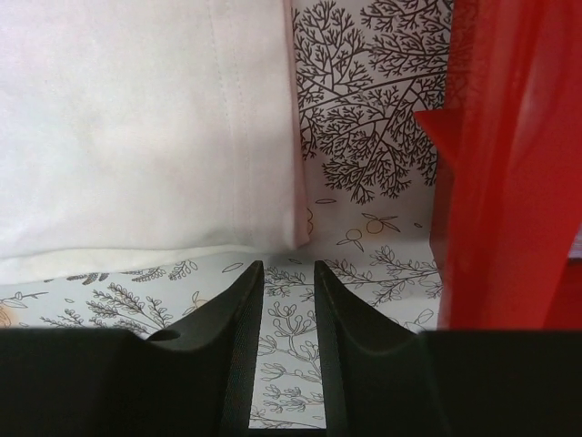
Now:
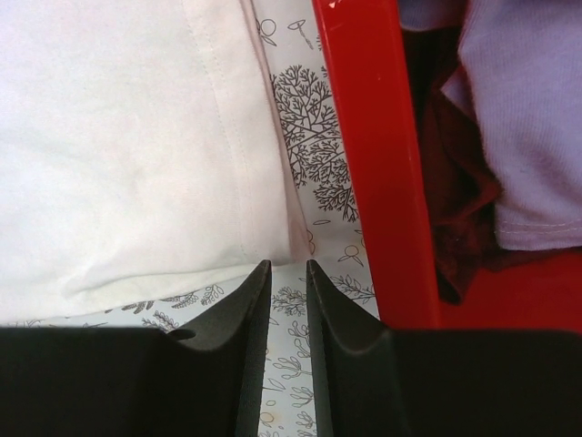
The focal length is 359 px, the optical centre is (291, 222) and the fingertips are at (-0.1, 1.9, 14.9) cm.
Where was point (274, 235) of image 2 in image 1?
[275, 216]
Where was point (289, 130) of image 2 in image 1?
[305, 88]
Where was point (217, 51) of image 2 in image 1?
out of view
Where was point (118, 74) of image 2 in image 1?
out of view
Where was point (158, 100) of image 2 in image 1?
[128, 21]
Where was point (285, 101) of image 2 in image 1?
[306, 49]
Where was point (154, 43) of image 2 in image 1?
out of view
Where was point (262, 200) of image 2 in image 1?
[264, 172]
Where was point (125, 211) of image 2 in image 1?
[74, 167]
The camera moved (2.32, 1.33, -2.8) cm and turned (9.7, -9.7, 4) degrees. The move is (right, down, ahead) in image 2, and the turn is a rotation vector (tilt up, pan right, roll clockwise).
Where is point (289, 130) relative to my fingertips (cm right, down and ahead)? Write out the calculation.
Same point in image 1: (305, 88)
Lens distortion: small
Corrected for the turn = (305, 88) rotated by (-9.7, 9.7, -4) degrees = (358, 149)
Disparity in x = 358 - 289 = 69 px
Pixels from centre = 358 - 291 = 67 px
Depth = (focal length * move right - pixels from centre * move ahead) / disparity = (359 * 2.32 - 67 * (-2.8)) / 69 = (832.88 - (-187.6)) / 69 = 1020.48 / 69 = 14.8 cm
Right of the camera = (x - centre x) * depth / focal length = (289 - 291) * 14.8 / 359 = -0.1 cm
Down from the camera = (y - centre y) * depth / focal length = (130 - 222) * 14.8 / 359 = -3.8 cm
Offset = (right, down, depth) - fingertips = (-0.1, -3.8, 14.8) - (-0.1, 1.9, 14.9) = (0.0, -5.7, -0.1) cm
Between the fingers? no
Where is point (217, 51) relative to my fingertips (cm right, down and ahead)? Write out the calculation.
Same point in image 1: out of view, so can't triangulate
Depth by eye ~ 14.0 cm
Right of the camera = (x - centre x) * depth / focal length = (217 - 291) * 14.0 / 359 = -2.9 cm
Down from the camera = (y - centre y) * depth / focal length = (51 - 222) * 14.0 / 359 = -6.7 cm
Offset = (right, down, depth) - fingertips = (-2.9, -6.7, 14.0) - (-0.1, 1.9, 14.9) = (-2.8, -8.6, -0.9) cm
Between the fingers? no
